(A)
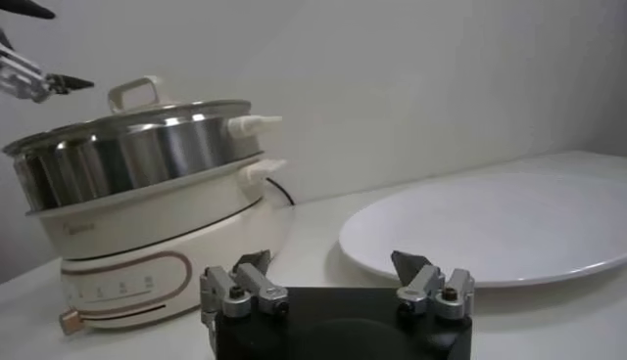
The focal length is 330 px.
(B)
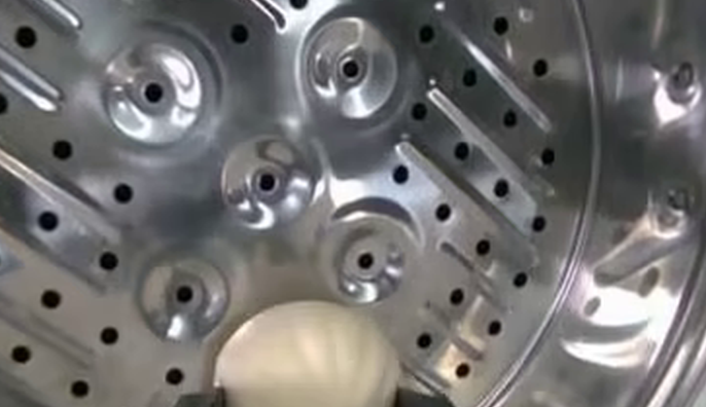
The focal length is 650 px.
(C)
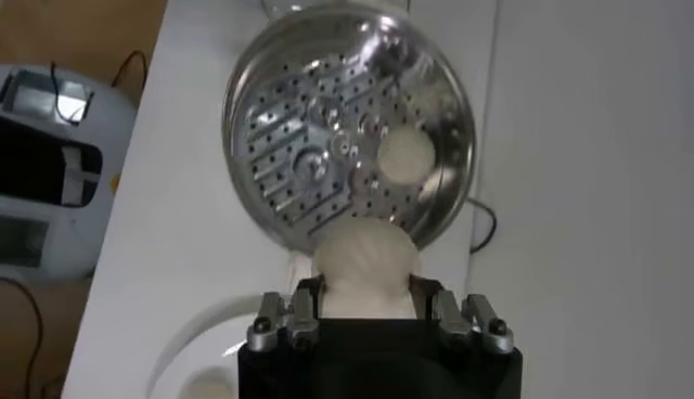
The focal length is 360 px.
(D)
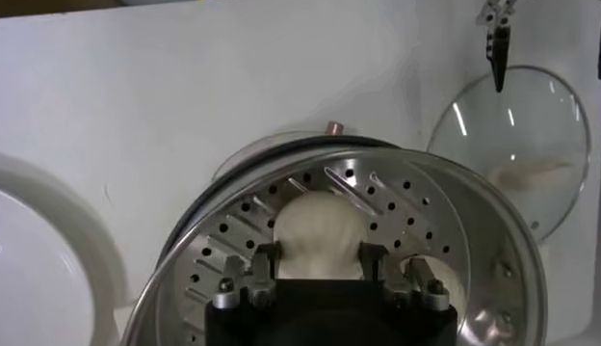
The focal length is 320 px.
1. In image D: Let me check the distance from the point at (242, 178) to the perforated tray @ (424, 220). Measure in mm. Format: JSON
{"value_mm": 163}
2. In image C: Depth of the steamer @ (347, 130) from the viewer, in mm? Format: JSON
{"value_mm": 466}
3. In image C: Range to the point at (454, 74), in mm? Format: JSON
{"value_mm": 435}
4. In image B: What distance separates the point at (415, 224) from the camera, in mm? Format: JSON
{"value_mm": 258}
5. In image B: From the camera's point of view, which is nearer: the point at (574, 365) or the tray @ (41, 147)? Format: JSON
{"value": "tray @ (41, 147)"}
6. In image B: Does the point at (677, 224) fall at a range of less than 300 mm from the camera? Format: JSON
{"value": true}
